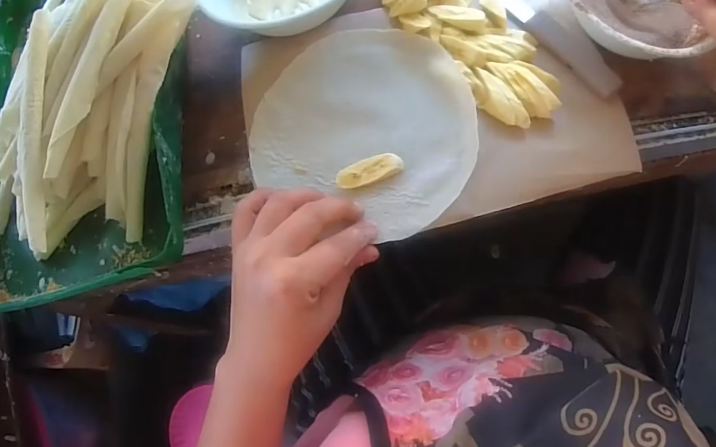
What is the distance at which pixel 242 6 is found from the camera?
399 mm

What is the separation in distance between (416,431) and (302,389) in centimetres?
28.6

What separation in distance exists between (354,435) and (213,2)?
348 millimetres

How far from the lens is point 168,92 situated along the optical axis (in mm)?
368

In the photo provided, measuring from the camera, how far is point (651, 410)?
0.739 ft

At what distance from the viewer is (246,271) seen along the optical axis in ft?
0.943

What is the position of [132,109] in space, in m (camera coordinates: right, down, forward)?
(-0.174, -0.080, 0.332)

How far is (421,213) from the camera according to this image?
0.337 metres

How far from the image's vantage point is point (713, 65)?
353 millimetres

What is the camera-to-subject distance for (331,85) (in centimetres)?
37.4

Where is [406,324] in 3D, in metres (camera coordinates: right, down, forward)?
(0.050, 0.109, 0.521)

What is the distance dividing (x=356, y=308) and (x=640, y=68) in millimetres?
374

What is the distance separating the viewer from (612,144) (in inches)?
13.22

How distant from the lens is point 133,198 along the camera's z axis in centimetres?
35.0

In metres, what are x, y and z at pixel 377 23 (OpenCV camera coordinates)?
(0.009, -0.166, 0.387)

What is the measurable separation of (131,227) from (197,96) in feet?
0.400
